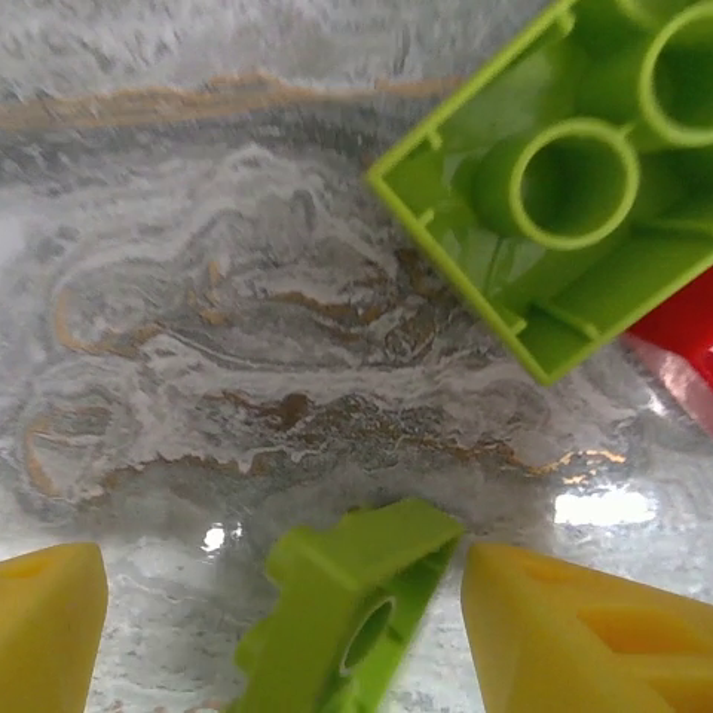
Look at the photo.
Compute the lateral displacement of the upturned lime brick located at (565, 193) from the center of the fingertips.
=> 33 millimeters to the right to line up with the upturned lime brick located at (565, 193).
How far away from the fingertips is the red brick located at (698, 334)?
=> Roughly 67 millimeters.
